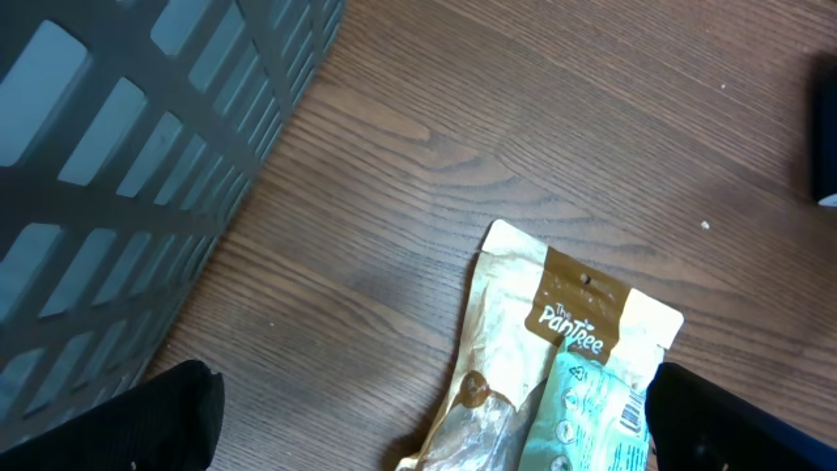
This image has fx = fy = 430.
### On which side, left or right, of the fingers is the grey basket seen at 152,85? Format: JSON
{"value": "left"}

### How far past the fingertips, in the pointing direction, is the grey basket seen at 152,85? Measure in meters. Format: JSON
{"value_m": 0.048}

